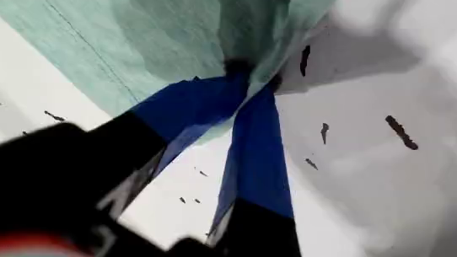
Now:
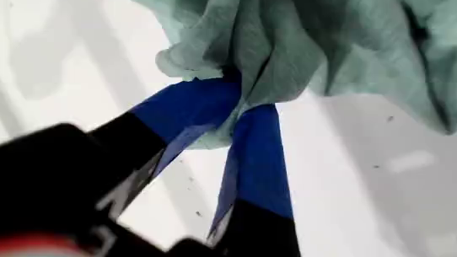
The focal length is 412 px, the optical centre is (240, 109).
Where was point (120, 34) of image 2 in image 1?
out of view
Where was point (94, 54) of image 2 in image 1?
out of view
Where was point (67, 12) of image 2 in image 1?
out of view
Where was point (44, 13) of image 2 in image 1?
out of view
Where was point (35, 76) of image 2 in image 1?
out of view
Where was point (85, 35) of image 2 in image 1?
out of view
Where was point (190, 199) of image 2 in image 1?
[18, 108]
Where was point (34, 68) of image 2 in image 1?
out of view
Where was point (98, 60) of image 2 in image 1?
out of view
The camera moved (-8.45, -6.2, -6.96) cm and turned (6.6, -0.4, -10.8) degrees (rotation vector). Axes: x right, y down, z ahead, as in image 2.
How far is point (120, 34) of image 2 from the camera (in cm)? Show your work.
Same point in image 1: out of view, so can't triangulate
Depth ≈ 25.5 cm
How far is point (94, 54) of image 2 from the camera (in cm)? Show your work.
Same point in image 1: out of view, so can't triangulate
Depth ≈ 27.4 cm
